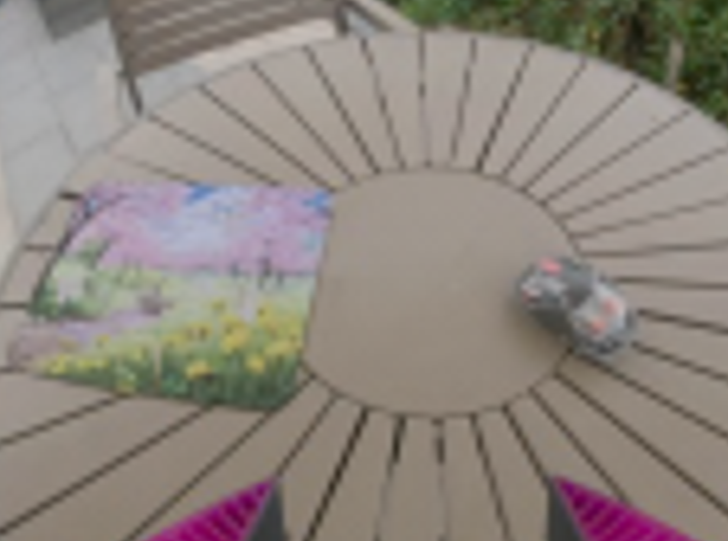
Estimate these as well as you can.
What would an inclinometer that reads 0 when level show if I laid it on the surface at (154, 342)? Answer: around 1 degree
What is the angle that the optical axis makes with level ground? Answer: around 50 degrees
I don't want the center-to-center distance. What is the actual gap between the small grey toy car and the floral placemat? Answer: around 15.8 centimeters
